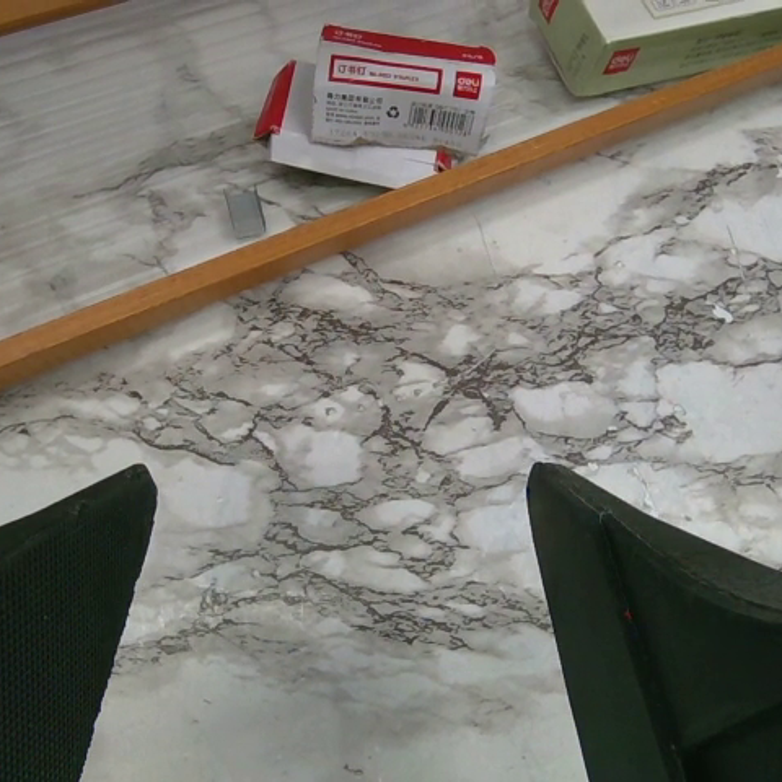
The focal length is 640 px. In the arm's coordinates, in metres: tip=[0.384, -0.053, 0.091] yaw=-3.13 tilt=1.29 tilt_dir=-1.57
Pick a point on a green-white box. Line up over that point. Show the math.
Green-white box: at (660, 33)
Spot straight below the gripper: (340, 543)
Gap right in the picture ≈ 0.130 m
Gap up in the picture ≈ 0.204 m
Picture right, in the arm's axes = (cos(yaw), sin(yaw)) = (cos(-3.13), sin(-3.13)) = (-1.000, -0.012)
Picture up, in the arm's axes = (-sin(yaw), cos(yaw)) = (0.012, -1.000)
Move = gap right * picture right + gap up * picture up = 0.130 * (-1.000, -0.012) + 0.204 * (0.012, -1.000) = (-0.128, -0.206) m
New position = tip + move = (0.384, -0.053) + (-0.128, -0.206) = (0.256, -0.259) m
Length of the move = sqrt((-0.128)^2 + (-0.206)^2) = 0.243 m
Lined up already (within 0.02 m)? 0.243 >= 0.02, so no
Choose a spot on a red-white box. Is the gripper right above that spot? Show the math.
Red-white box: at (399, 90)
Spot straight below the gripper: (340, 543)
Gap right in the picture ≈ 0.020 m
Gap up in the picture ≈ 0.161 m
Picture right, in the arm's axes = (cos(yaw), sin(yaw)) = (cos(-3.13), sin(-3.13)) = (-1.000, -0.012)
Picture up, in the arm's axes = (-sin(yaw), cos(yaw)) = (0.012, -1.000)
Move = gap right * picture right + gap up * picture up = 0.020 * (-1.000, -0.012) + 0.161 * (0.012, -1.000) = (-0.018, -0.161) m
New position = tip + move = (0.384, -0.053) + (-0.018, -0.161) = (0.366, -0.214) m
Length of the move = sqrt((-0.018)^2 + (-0.161)^2) = 0.162 m
Lined up (within 0.02 m)? 0.162 >= 0.02, so no
